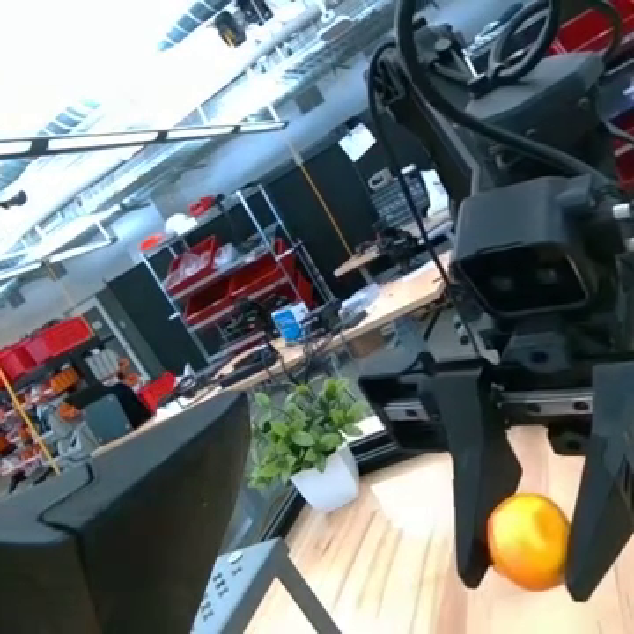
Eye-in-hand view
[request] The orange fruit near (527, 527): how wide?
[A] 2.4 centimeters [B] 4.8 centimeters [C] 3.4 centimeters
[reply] A
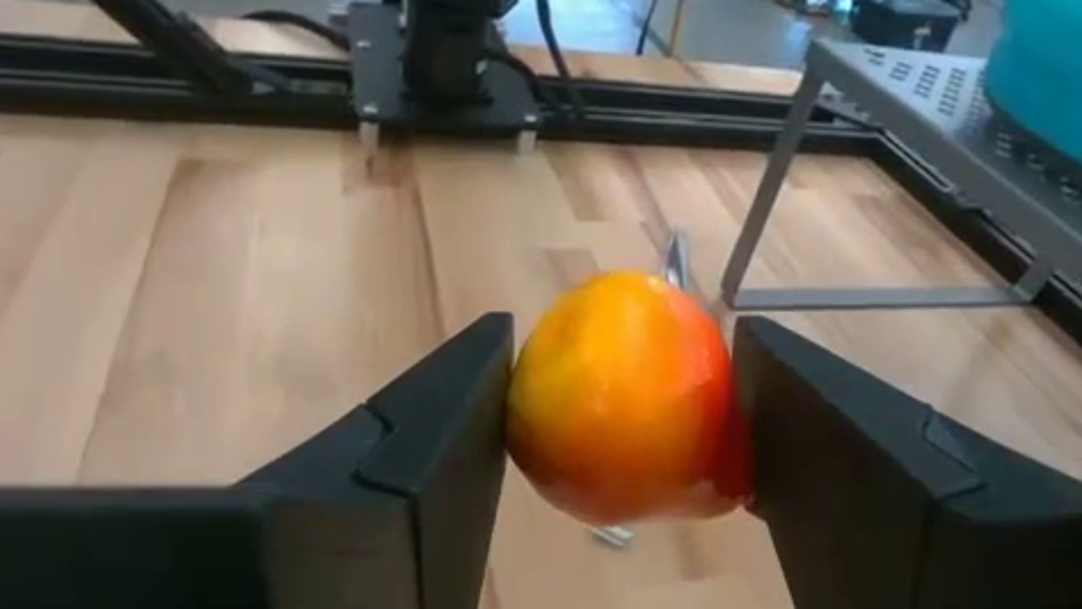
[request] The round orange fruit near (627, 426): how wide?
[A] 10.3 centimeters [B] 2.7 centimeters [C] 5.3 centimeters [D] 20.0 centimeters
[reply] B
